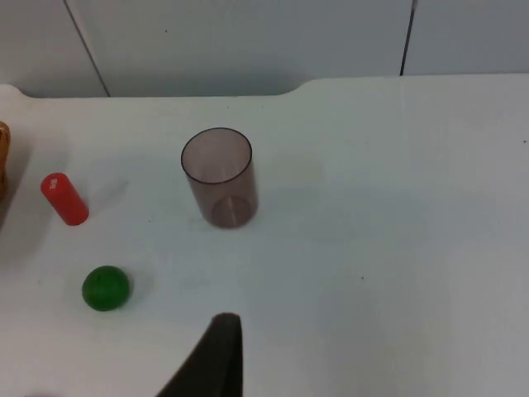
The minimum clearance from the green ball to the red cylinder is 92 millimetres.
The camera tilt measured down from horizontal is 53 deg.
